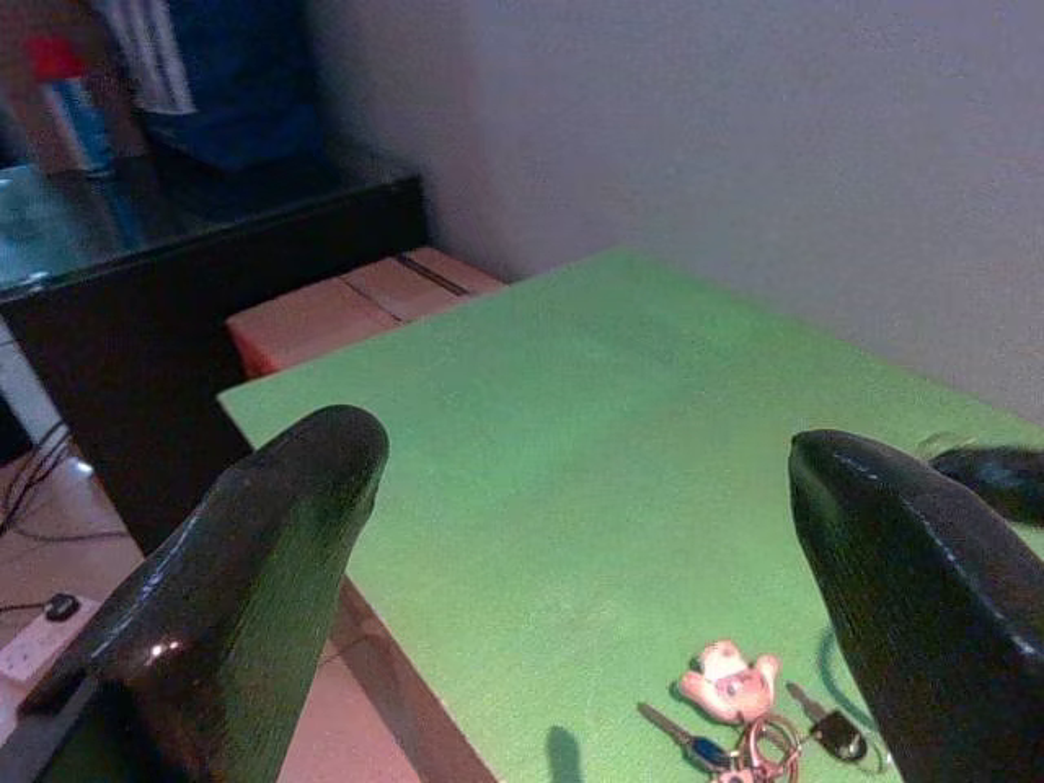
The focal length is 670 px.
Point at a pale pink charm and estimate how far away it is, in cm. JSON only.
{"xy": [734, 692], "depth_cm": 30.0}
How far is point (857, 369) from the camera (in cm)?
52.8
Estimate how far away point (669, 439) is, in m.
0.466
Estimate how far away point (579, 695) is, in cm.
32.0
